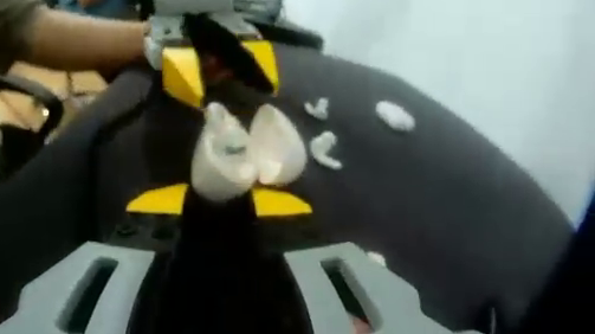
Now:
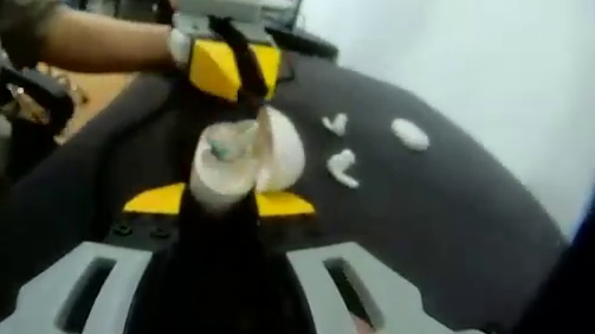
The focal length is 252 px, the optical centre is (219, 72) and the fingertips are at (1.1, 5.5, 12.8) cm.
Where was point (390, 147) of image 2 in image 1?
[375, 129]
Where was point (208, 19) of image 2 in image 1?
[185, 15]
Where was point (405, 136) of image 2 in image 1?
[389, 118]
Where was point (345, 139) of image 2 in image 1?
[327, 122]
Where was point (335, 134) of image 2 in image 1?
[317, 119]
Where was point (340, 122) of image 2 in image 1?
[321, 107]
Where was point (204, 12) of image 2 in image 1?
[181, 7]
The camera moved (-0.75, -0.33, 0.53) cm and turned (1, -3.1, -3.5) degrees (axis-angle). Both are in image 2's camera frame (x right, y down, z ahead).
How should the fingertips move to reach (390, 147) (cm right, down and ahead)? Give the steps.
Same point in image 1: (375, 129)
Lens distortion: too large to triangulate
Depth by eye ≈ 23.0 cm
Right of the camera ≈ 19.6 cm
Down from the camera ≈ 8.6 cm
Offset = (right, down, depth) − fingertips = (19.6, 8.6, 23.0) − (1.1, 5.5, 12.8) = (18.5, 3.1, 10.2) cm
Between the fingers? no
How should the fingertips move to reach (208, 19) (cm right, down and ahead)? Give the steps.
Same point in image 1: (185, 15)
Lens distortion: small
Without the rotation = (185, 15) rotated by (-1, 3.1, 3.5) degrees = (202, 18)
Disparity in x = 202 − 208 = -6 px, too small to triangulate
Depth by eye ≈ 22.9 cm
Right of the camera = (x − centre x) × depth / focal length = (208 − 219) × 22.9 / 252 = -1.0 cm
Down from the camera = (y − centre y) × depth / focal length = (19 − 72) × 22.9 / 252 = -4.8 cm
Offset = (right, down, depth) − fingertips = (-1.0, -4.8, 22.9) − (1.1, 5.5, 12.8) = (-2.1, -10.3, 10.1) cm
Between the fingers? no
